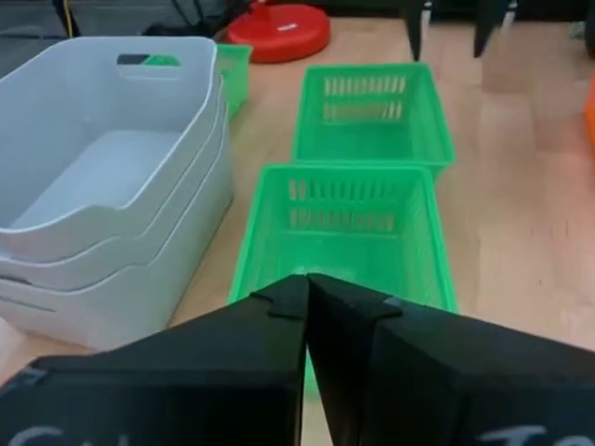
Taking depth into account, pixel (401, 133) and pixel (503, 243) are 16.4 centimeters apart.
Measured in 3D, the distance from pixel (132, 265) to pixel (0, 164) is 16.6 centimeters.
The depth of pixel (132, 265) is 22.3 centimeters.
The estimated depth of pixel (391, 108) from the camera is 42.7 centimeters.
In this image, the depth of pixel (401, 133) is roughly 42.3 centimeters.
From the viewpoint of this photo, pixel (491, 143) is 40.6 centimeters away.
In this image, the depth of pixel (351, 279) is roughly 28.8 centimeters.
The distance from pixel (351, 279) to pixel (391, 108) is 22.0 centimeters.
